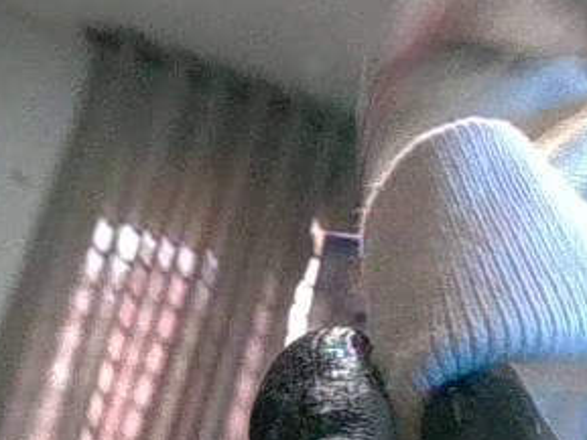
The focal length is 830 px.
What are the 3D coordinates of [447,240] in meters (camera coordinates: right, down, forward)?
(0.016, 0.002, 0.085)

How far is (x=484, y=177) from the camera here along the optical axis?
0.093 metres

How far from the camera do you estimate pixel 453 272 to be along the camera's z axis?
8.1 cm

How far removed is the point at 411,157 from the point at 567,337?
3.1 centimetres

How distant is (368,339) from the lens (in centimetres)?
8.0

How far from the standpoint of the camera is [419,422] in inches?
2.78

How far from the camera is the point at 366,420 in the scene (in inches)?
2.72

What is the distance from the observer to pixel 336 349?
7.8cm

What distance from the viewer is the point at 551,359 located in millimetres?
83

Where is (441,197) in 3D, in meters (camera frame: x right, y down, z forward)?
(0.016, -0.002, 0.091)

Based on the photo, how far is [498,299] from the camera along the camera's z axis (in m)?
0.079
